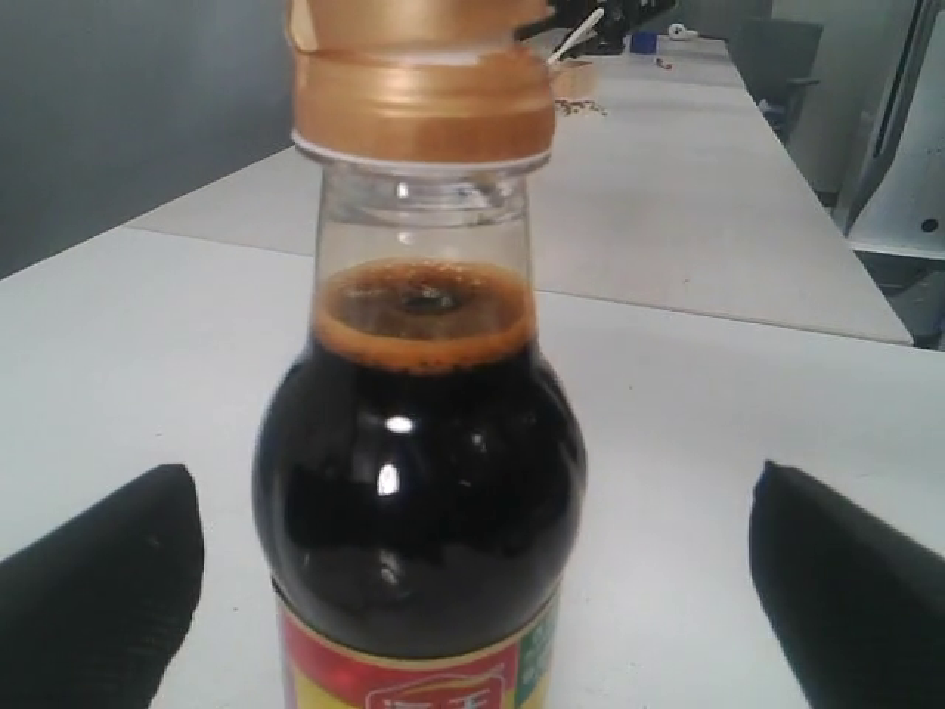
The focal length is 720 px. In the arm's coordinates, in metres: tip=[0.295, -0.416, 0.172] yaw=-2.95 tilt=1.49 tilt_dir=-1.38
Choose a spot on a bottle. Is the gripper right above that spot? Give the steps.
Bottle: at (418, 471)
Going straight down, the gripper lands at: (480, 515)
Gap right in the picture ≈ -0.010 m
Gap up in the picture ≈ 0.000 m
Picture right, in the arm's axes = (cos(yaw), sin(yaw)) = (cos(-2.95), sin(-2.95)) = (-0.982, -0.190)
Picture up, in the arm's axes = (-sin(yaw), cos(yaw)) = (0.190, -0.982)
Move = gap right · picture right + gap up · picture up = -0.010 · (-0.982, -0.190) + 0.000 · (0.190, -0.982) = (0.010, 0.002) m
New position = tip + move = (0.295, -0.416) + (0.010, 0.002) = (0.305, -0.414) m
Length of the move = √(0.010² + 0.002²) = 0.010 m
Lined up (within 0.02 m)? 0.010 < 0.02, so yes
